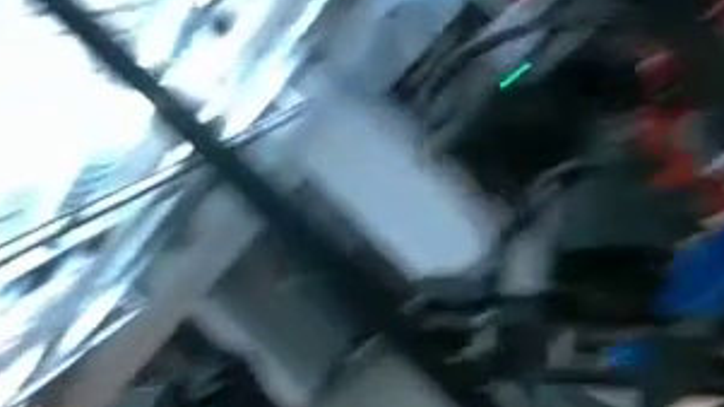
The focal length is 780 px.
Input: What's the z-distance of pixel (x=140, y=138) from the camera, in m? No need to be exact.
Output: 4.79 metres.
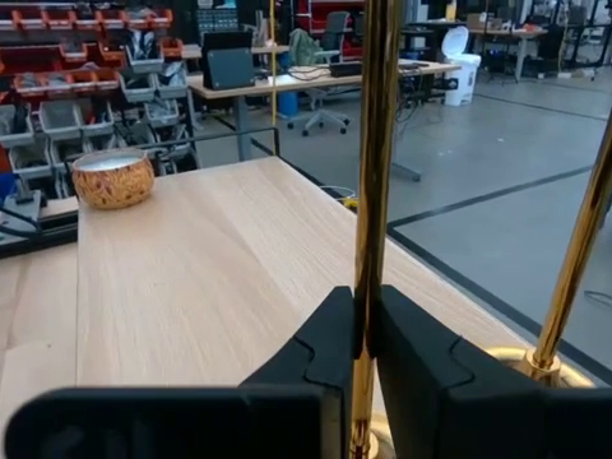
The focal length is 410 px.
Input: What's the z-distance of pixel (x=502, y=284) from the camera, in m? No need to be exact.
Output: 1.86 metres.
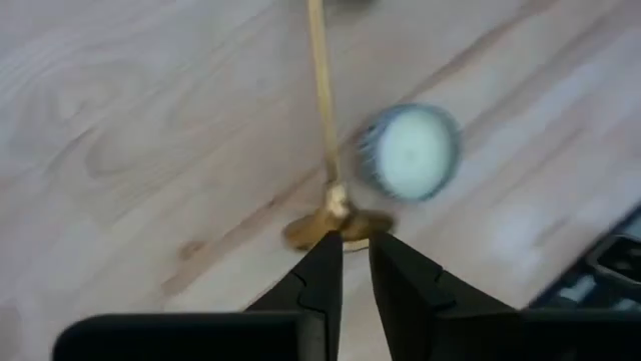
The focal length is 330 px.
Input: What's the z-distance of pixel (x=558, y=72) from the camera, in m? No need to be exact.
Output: 0.26 metres.
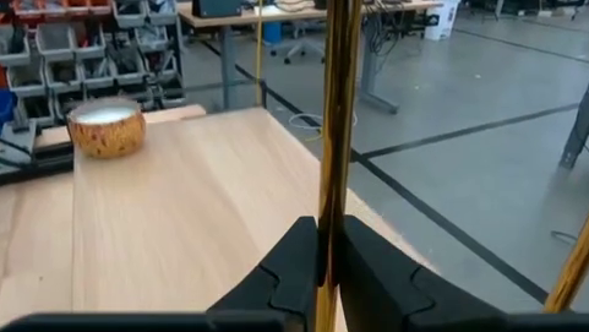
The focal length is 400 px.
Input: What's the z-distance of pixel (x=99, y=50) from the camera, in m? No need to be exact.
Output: 1.98 metres.
